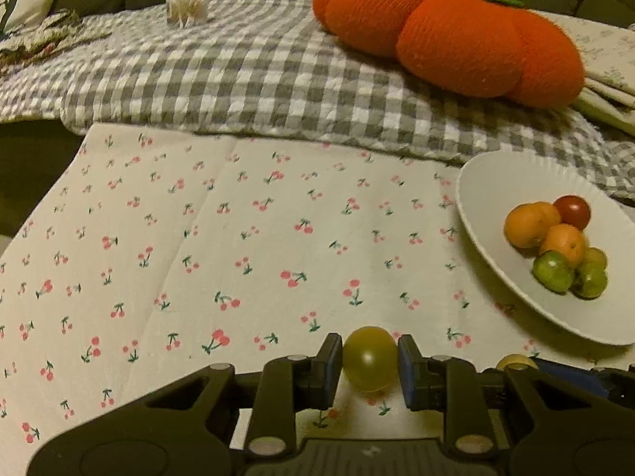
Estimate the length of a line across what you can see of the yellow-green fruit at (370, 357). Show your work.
True size ≈ 3.1 cm
Endpoints: (370, 326), (370, 392)
Size in pixels = 392 - 326 = 66 px
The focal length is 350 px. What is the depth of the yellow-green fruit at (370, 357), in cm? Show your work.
Depth = focal length · true size / size in pixels = 350 · 3.1 / 66 = 16.4 cm
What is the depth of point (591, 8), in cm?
58.3
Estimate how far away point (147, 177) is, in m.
0.27
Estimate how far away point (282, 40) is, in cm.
33.7
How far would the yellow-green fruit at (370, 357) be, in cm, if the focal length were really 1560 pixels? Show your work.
Depth = focal length · true size / size in pixels = 1560 · 3.1 / 66 = 73.3 cm
